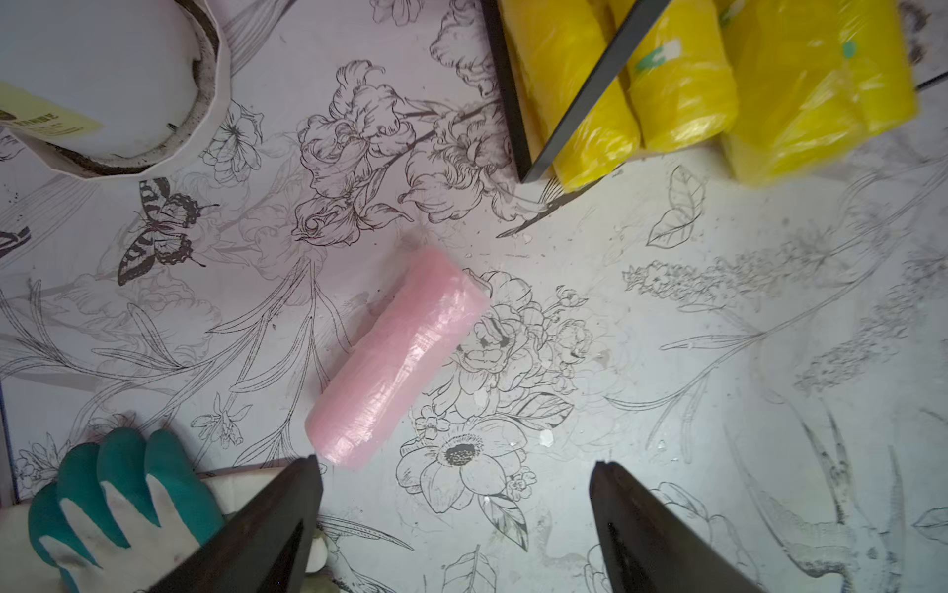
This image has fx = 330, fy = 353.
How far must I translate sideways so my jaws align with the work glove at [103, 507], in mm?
left by 232

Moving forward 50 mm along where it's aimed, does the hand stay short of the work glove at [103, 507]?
yes

